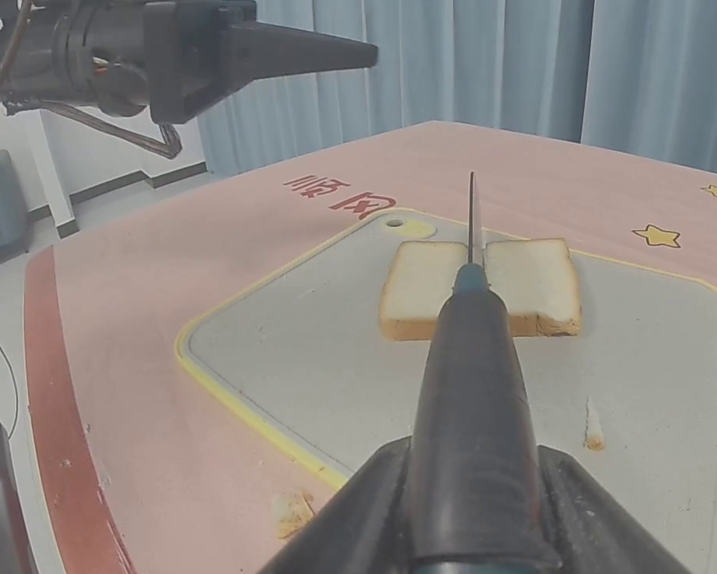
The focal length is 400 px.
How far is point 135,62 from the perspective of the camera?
170 mm

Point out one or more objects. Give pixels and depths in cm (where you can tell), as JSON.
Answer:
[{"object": "pale cutting board", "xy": [323, 349], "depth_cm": 19.8}, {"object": "knife", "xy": [473, 232]}]

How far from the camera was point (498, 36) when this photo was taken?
0.910 m

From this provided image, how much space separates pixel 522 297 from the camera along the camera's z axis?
19.1 cm

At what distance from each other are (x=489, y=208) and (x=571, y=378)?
190 millimetres

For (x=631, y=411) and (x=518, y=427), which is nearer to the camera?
(x=518, y=427)

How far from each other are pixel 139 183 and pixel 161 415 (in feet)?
12.116

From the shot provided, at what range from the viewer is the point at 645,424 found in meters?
0.127

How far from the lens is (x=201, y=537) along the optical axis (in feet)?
0.427

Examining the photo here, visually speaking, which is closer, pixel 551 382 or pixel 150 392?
pixel 551 382

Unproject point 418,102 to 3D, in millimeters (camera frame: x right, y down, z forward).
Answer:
(184, -630, 1293)

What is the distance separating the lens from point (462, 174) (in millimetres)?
389

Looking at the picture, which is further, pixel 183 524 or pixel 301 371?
pixel 301 371

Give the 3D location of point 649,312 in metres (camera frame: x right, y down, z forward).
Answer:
(0.150, 0.017, 0.175)

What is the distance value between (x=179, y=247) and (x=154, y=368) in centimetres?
14.2

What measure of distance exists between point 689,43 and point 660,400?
0.893 m

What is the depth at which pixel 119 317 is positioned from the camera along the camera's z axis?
249mm

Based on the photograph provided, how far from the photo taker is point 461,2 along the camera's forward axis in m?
0.980
